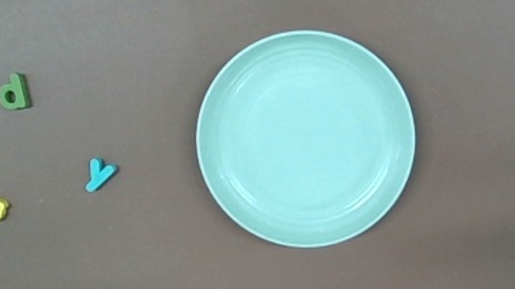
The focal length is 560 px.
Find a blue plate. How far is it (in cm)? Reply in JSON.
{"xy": [305, 133], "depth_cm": 52.4}
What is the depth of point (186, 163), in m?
0.535
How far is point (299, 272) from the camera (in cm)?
55.7
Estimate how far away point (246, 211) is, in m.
0.529
